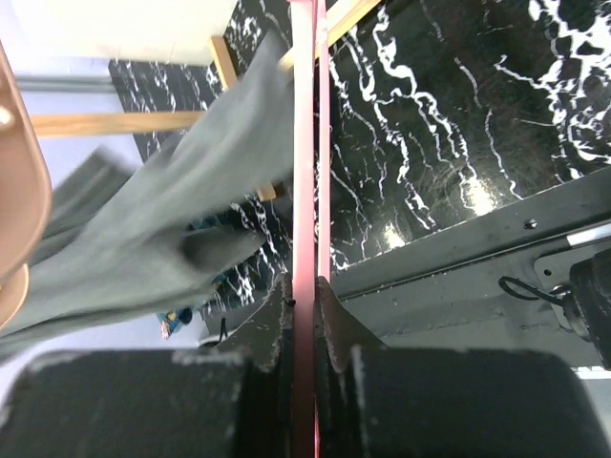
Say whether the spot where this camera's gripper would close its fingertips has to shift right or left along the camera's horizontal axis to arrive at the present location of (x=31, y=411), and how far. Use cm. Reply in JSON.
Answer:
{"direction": "left", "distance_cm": 2.1}

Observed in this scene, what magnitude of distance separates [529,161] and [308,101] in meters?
0.283

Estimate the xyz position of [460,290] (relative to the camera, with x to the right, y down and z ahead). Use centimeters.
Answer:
(16.5, 6.3, 40.6)

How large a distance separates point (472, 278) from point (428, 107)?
185 millimetres

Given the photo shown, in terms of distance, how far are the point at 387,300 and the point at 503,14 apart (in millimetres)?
328

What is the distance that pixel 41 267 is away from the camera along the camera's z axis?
0.429 metres

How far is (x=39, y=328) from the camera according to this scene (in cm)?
46.3

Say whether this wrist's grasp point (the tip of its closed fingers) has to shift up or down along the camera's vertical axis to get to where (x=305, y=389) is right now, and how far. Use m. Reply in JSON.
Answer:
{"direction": "down", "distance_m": 0.022}

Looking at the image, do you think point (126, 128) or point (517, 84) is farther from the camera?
point (126, 128)

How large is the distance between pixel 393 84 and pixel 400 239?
17.6 centimetres

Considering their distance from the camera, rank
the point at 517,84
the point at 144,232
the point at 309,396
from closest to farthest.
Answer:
1. the point at 309,396
2. the point at 517,84
3. the point at 144,232

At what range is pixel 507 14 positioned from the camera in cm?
31.8

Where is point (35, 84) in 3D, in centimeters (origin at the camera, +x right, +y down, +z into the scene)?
(-66.2, -36.0, 89.5)

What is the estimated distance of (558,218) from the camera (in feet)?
1.081

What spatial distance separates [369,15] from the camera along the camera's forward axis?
40.9 centimetres

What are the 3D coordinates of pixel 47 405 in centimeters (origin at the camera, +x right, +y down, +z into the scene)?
(-2.2, 1.5, 3.1)

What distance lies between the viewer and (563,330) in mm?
339

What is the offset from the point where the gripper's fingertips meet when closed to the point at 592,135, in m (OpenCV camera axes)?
(0.229, -0.098, 0.148)

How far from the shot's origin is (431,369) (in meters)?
0.032

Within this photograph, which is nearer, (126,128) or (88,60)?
(126,128)

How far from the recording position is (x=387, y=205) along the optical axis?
17.81 inches

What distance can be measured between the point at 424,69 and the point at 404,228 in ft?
0.571

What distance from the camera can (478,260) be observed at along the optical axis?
1.271 ft

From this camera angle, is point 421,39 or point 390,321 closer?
point 421,39

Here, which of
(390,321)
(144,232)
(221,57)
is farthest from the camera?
(221,57)

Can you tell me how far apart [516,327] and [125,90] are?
0.975 metres

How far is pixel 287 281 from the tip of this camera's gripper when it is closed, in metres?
0.016
